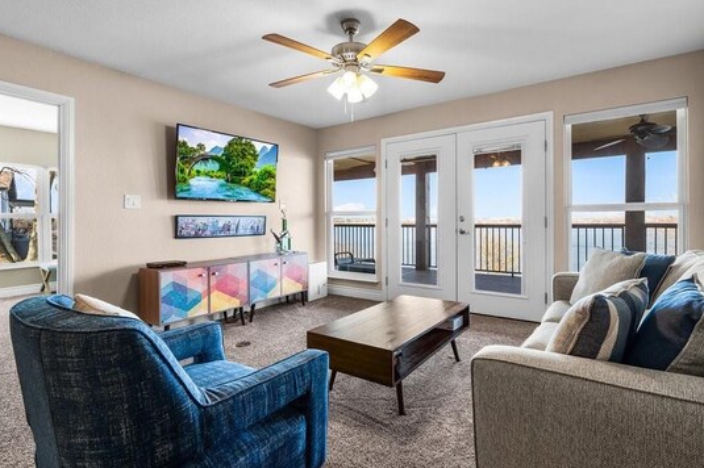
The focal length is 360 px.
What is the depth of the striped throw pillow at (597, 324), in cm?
101.8
